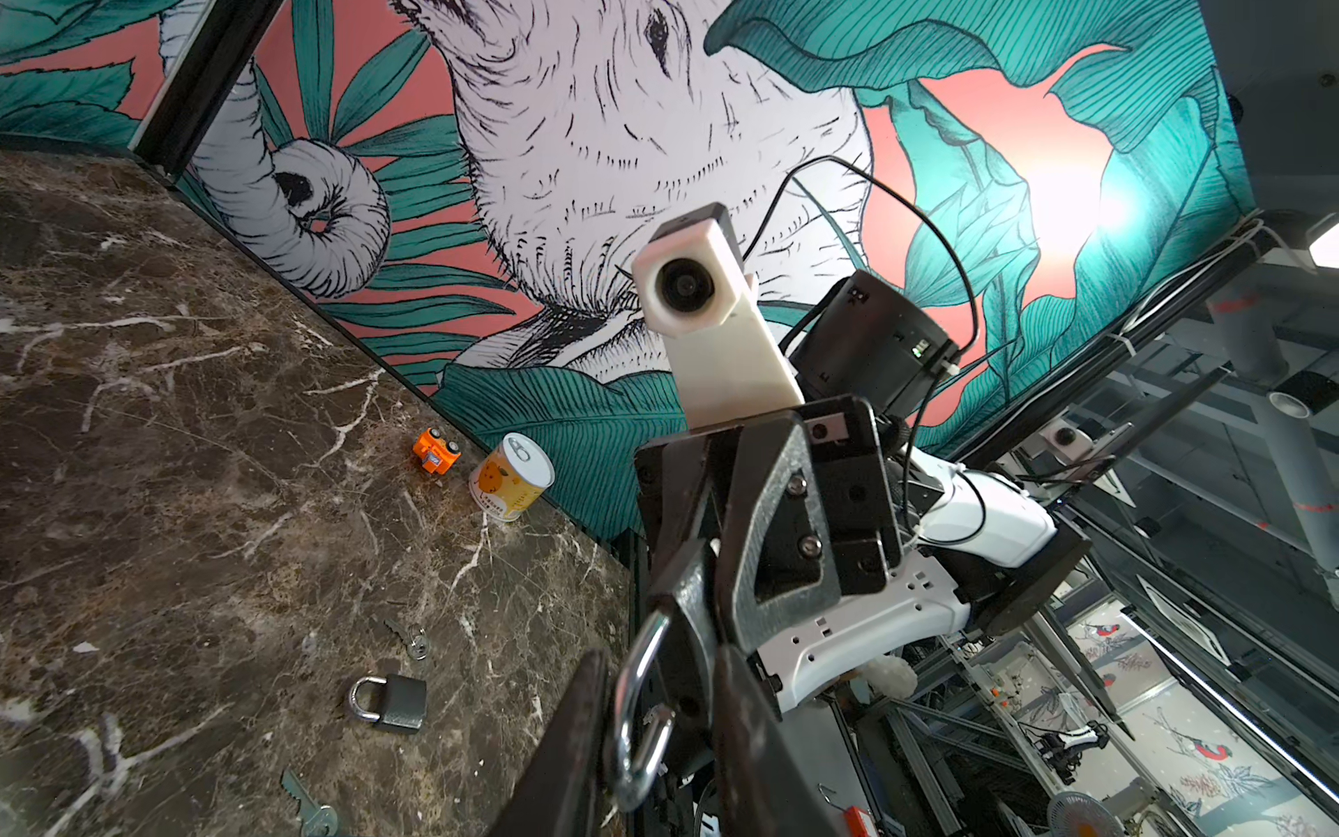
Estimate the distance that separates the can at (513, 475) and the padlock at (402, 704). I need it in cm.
Approximately 23.0 cm.
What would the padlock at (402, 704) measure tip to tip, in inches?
Approximately 2.0 in.
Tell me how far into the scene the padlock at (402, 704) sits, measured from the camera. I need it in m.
Approximately 0.323 m.
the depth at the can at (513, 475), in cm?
Approximately 51.8 cm.
